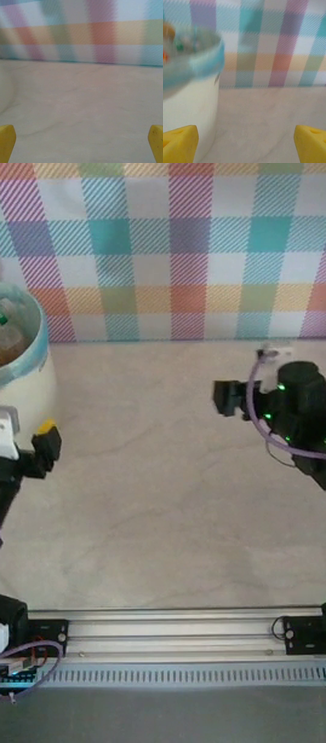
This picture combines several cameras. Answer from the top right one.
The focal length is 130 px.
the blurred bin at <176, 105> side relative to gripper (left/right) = left
